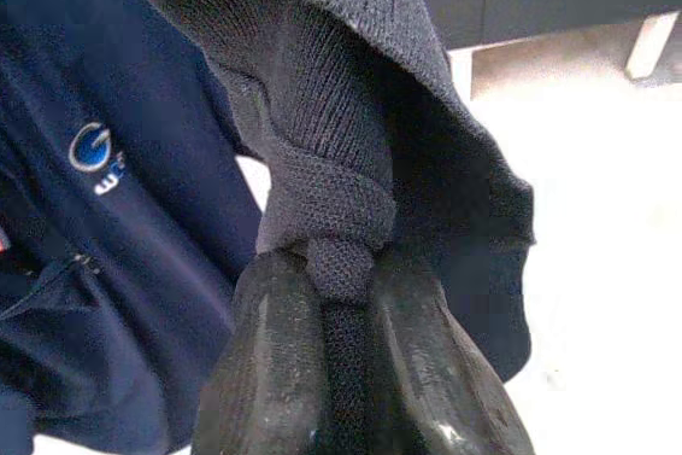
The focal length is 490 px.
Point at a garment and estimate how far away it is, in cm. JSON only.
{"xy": [318, 40], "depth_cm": 7.7}
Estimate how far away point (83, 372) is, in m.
0.422
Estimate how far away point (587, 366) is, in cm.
72.8
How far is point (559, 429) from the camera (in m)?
0.688
